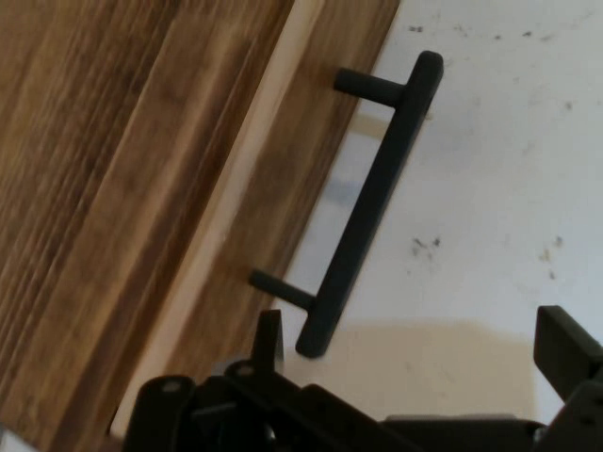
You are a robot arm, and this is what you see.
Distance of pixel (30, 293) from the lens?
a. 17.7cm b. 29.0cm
b
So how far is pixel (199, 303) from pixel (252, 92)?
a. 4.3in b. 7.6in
a
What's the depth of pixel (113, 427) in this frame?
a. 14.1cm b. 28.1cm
b
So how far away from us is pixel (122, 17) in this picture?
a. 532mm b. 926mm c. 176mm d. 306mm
d
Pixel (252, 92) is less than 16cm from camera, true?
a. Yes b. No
b
